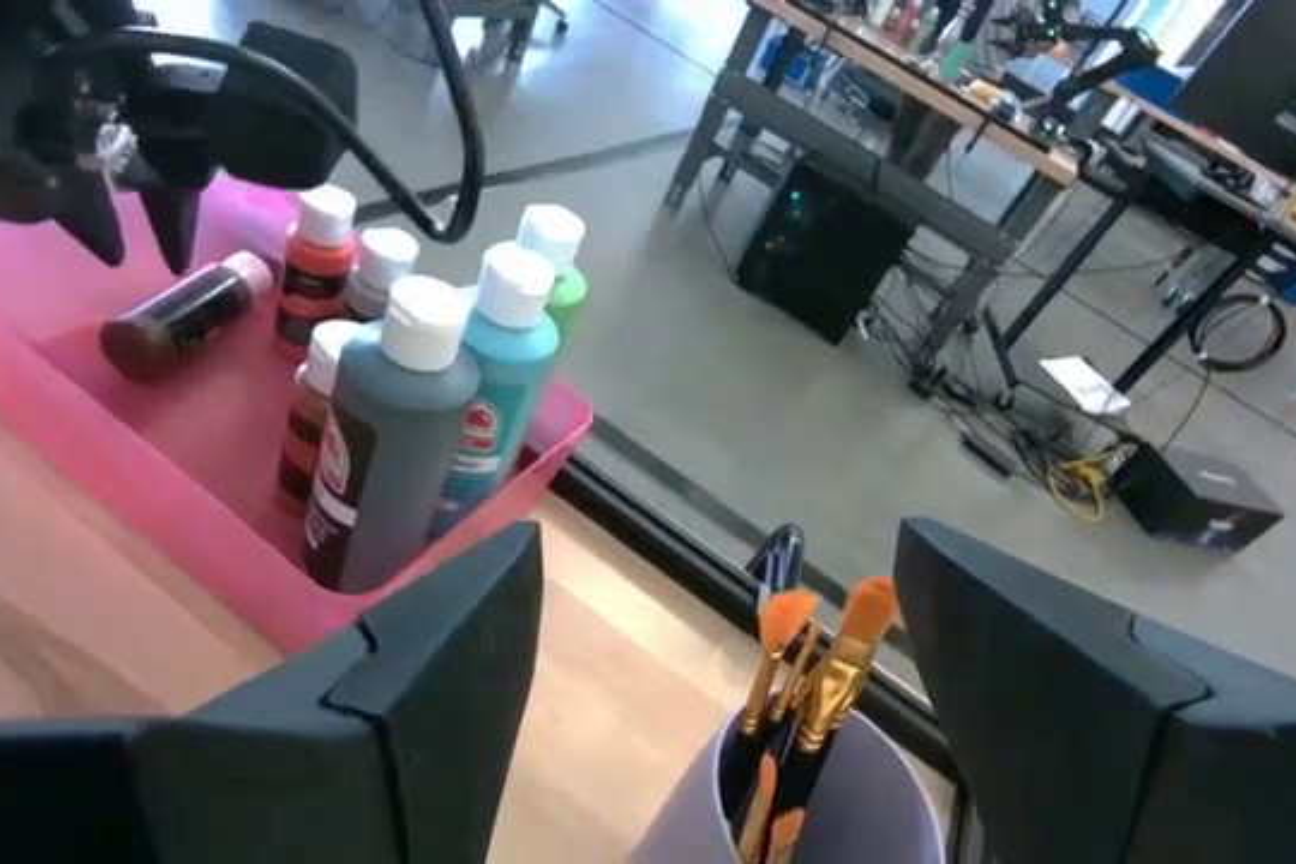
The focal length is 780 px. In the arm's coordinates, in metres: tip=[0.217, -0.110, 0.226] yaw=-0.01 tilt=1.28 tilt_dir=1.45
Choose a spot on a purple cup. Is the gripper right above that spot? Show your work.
Purple cup: pixel (834, 774)
Where the gripper would land: below the picture
Error right in the picture: about 0.103 m
Error up in the picture: about 0.057 m
Picture right, in the arm's axes = (cos(yaw), sin(yaw)) = (cos(-0.01), sin(-0.01)) = (1.000, -0.010)
Picture up, in the arm's axes = (-sin(yaw), cos(yaw)) = (0.010, 1.000)
Move = error right * picture right + error up * picture up = 0.103 * (1.000, -0.010) + 0.057 * (0.010, 1.000) = (0.104, 0.056) m
Target = tip + move = (0.217, -0.110) + (0.104, 0.056) = (0.321, -0.054) m
Length of the move = sqrt(0.104^2 + 0.056^2) = 0.118 m
Lined up (within 0.02 m)? 0.118 >= 0.02, so no
